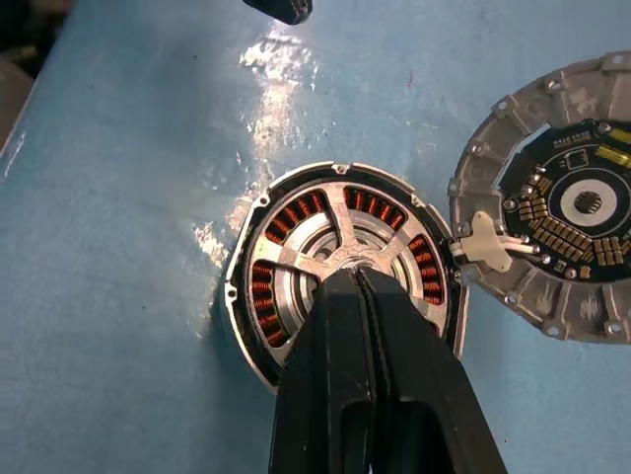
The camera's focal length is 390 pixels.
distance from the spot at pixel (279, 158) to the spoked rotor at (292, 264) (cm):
8.1
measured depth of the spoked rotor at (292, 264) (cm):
12.4
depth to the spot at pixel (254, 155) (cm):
18.6
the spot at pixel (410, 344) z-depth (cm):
6.8
